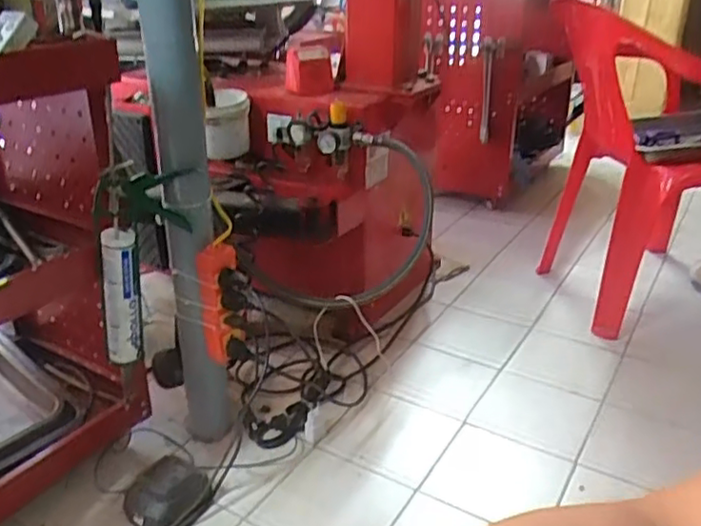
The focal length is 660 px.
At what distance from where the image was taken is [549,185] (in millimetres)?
2270

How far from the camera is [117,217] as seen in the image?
0.91m

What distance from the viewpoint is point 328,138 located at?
47.97 inches

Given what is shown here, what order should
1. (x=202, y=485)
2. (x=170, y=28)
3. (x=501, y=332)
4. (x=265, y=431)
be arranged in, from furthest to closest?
(x=501, y=332)
(x=265, y=431)
(x=202, y=485)
(x=170, y=28)

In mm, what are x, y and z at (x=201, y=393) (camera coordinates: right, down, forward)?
(-269, 235, 1170)

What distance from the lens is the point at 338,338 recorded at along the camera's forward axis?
1427 mm

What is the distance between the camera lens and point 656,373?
1304 mm

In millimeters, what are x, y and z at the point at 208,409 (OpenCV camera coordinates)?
(-260, 266, 1183)

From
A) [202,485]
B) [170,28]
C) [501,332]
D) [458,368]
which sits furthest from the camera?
[501,332]

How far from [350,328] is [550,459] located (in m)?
0.45

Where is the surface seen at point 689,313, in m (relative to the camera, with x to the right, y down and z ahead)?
(0.733, 0.109, 1.478)

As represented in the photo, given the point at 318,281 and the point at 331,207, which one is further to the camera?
the point at 318,281

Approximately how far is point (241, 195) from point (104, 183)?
375 mm

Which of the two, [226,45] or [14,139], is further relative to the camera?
[226,45]

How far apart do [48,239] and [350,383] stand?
615 millimetres

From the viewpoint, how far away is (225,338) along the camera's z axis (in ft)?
3.40

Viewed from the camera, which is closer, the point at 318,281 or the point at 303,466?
the point at 303,466

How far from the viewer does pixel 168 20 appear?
834mm

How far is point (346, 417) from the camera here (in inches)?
46.26

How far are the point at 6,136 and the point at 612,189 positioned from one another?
6.472 feet

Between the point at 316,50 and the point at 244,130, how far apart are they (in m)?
0.21

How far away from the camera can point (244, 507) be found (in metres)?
1.01

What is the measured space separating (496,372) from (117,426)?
2.415ft
